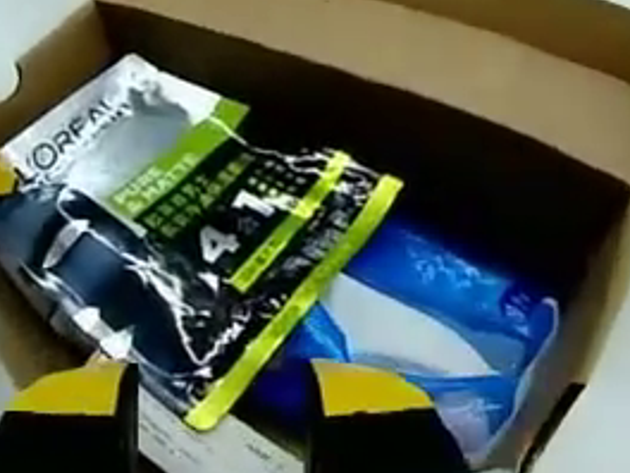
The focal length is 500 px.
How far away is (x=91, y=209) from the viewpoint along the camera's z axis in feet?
0.60

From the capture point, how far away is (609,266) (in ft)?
0.41

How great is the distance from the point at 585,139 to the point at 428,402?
0.10 metres

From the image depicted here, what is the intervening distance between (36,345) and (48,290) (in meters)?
0.03

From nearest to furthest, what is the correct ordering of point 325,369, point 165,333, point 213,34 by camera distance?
point 325,369
point 165,333
point 213,34

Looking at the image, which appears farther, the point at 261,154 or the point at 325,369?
the point at 261,154

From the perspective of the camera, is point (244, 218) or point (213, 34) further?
point (213, 34)

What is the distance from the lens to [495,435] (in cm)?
13.6

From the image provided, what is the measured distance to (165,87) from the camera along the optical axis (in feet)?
0.73

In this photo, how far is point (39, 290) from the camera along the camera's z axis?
0.566ft

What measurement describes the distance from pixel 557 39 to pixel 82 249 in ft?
0.88

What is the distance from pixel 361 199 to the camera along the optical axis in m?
0.18

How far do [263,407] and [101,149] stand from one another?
0.13 metres

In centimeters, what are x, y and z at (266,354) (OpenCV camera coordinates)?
(-1.4, 3.7, 15.3)

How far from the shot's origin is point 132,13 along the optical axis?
234 millimetres

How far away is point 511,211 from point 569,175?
29 millimetres

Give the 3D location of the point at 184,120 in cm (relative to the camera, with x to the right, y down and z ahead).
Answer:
(-5.7, -5.0, 21.1)

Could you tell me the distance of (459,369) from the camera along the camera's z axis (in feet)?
0.50

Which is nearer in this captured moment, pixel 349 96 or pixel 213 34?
pixel 349 96

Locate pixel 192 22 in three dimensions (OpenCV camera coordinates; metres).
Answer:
(-0.055, -0.098, 0.212)

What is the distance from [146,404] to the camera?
0.15m

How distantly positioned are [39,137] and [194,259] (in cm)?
10.2

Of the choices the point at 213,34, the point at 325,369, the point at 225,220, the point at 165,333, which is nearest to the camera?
the point at 325,369
